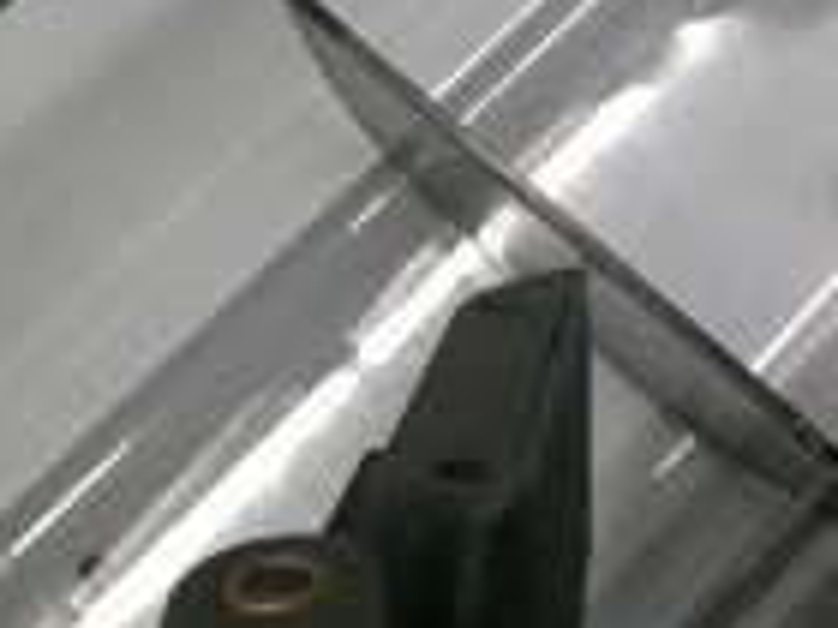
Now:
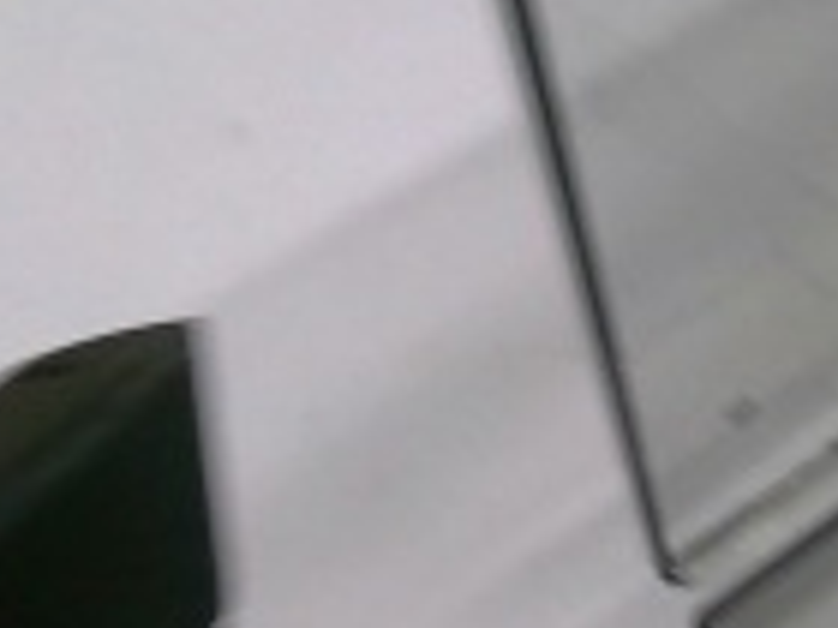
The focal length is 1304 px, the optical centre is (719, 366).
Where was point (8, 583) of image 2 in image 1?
on the gripper
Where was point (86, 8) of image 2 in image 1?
out of view
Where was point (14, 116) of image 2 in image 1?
out of view
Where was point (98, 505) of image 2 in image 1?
on the gripper
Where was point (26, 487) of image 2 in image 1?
on the gripper
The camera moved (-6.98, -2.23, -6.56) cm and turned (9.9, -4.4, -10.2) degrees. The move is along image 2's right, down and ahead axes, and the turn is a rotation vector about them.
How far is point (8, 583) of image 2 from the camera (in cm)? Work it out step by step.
Match in image 1: it moves with the camera, so can't triangulate
Depth ≈ 7.0 cm
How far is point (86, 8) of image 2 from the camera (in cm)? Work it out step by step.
Match in image 1: out of view, so can't triangulate
Depth ≈ 23.8 cm
